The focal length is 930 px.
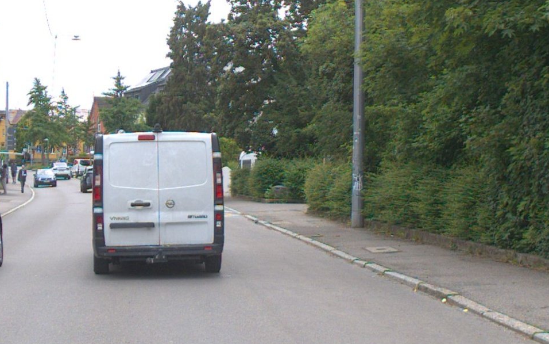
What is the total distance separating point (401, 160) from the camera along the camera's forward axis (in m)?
22.1

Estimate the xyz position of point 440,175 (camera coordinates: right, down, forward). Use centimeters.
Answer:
(328, 5, 1885)

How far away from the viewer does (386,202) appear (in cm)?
2208

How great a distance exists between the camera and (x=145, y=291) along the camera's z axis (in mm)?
11247

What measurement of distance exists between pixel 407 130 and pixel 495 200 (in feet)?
14.6

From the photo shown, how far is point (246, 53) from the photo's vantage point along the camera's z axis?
138 feet

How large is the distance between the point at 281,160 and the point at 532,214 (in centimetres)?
2510

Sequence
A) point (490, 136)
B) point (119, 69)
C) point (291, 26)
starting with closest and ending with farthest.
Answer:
1. point (490, 136)
2. point (291, 26)
3. point (119, 69)

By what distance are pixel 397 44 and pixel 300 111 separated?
18103 millimetres

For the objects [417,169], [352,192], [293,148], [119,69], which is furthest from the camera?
[119,69]

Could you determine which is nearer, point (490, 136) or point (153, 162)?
point (153, 162)

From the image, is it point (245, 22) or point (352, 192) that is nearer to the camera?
point (352, 192)

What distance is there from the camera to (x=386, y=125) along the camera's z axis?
24.2 meters

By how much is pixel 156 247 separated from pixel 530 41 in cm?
711

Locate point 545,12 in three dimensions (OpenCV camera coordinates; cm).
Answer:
(359, -202, 1271)

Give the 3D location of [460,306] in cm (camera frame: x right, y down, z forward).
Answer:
(208, 145, 1073)

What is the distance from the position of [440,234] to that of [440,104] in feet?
8.21

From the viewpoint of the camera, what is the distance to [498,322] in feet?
31.8

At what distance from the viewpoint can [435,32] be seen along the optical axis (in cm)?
1727

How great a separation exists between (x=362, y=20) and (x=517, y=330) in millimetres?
15032

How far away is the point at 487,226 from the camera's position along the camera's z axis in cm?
1621

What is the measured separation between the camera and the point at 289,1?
4307 cm
